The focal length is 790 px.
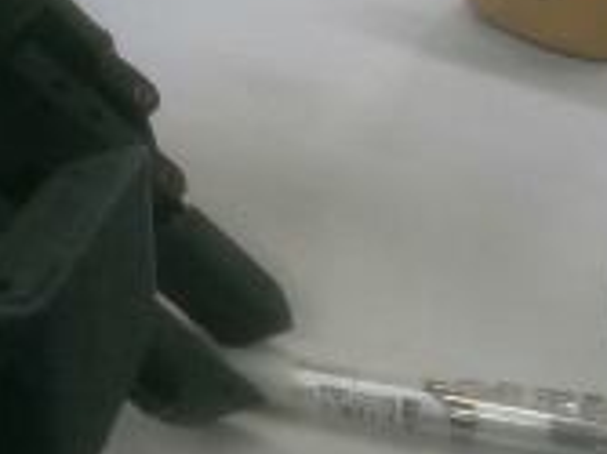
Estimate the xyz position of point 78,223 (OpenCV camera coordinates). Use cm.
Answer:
(-2.3, 0.0, 8.0)

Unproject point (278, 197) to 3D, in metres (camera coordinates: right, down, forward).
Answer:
(-0.008, -0.009, 0.249)

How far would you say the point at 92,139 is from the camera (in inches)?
7.03

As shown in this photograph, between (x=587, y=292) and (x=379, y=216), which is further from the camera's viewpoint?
(x=379, y=216)

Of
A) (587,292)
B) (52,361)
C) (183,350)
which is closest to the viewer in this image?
(52,361)

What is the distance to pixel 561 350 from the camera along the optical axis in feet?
0.64

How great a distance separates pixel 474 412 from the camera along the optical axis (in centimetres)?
17.7

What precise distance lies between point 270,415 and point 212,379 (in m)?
0.02

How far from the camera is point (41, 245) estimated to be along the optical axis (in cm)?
7.7

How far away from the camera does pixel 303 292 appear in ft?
0.72

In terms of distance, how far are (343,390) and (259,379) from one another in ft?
0.07

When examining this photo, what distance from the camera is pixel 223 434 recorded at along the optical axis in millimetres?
195

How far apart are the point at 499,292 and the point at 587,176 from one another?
5.1cm

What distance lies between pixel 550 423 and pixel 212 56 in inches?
7.94

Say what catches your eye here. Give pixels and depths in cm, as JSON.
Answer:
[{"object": "pen", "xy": [477, 408], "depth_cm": 17.7}]

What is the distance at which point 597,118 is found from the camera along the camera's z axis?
0.25 meters

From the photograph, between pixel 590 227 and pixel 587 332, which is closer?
pixel 587 332

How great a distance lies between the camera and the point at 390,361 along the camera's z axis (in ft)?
0.66
